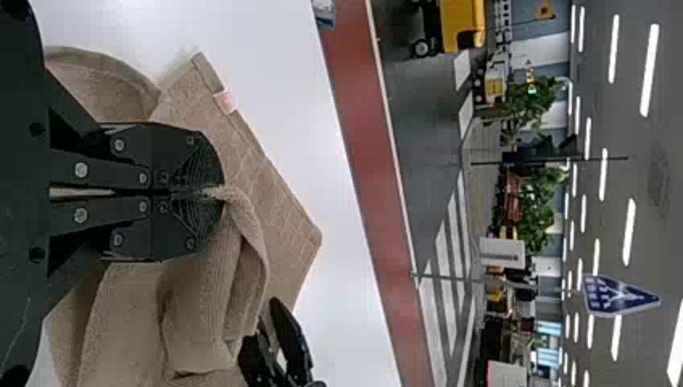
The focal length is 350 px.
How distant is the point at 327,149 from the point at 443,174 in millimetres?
5002

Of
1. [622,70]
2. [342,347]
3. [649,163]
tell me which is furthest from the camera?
[622,70]

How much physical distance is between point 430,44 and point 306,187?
3.81m

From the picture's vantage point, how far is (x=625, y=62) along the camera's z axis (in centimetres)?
624.7

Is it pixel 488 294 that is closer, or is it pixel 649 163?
pixel 649 163

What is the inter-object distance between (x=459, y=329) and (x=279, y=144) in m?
6.68

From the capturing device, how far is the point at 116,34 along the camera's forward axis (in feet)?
0.99

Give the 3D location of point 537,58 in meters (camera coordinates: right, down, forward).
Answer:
(7.531, -5.131, 13.321)

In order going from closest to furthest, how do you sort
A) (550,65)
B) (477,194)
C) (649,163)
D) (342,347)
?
(342,347) → (649,163) → (477,194) → (550,65)

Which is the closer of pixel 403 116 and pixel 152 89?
pixel 152 89

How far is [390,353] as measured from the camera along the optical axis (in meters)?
0.87

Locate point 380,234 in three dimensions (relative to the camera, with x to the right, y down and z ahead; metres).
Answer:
(0.336, 0.363, 2.985)

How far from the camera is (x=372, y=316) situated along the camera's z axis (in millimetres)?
779

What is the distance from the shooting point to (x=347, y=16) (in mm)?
2488

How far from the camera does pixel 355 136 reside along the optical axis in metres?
2.58

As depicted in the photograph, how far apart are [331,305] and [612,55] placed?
8885 mm

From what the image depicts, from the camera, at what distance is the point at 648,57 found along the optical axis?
4956 mm

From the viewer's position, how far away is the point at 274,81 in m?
0.49

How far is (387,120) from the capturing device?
3196 mm

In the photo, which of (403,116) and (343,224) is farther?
(403,116)

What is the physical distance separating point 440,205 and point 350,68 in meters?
3.11

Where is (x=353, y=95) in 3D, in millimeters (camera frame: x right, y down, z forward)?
(87, -704, 2556)

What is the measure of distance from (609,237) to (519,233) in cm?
299.1
